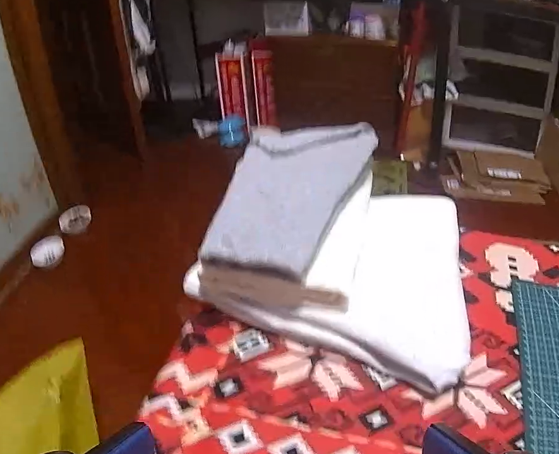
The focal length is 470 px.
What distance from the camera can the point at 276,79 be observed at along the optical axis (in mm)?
1843

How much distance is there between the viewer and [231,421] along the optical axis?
14.10 inches

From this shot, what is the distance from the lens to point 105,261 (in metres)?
1.42

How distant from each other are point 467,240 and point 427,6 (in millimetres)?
1225

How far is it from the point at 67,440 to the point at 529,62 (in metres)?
1.98

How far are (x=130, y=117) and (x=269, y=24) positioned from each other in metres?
0.69

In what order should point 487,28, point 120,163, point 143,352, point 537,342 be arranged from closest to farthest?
point 537,342 → point 143,352 → point 487,28 → point 120,163

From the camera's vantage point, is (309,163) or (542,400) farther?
(309,163)

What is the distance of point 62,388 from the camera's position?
742 mm

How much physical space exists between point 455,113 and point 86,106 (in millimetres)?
1784

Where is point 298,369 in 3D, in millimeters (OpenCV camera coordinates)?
(17, 126, 401)

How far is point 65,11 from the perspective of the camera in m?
2.06

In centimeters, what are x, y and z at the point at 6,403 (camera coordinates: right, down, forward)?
(-54.3, 31.8, 76.0)

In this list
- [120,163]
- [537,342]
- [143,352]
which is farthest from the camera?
[120,163]

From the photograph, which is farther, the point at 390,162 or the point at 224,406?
the point at 390,162

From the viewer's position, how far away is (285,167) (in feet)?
1.56

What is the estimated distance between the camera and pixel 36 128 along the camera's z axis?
1450mm

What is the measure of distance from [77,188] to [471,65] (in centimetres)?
160.6

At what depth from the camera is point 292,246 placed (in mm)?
405

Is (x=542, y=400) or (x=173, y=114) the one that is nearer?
(x=542, y=400)

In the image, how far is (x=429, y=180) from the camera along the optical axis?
1.68 m

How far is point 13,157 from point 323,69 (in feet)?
3.78

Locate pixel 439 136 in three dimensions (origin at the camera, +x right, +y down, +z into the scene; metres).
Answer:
(0.568, -0.346, 1.616)
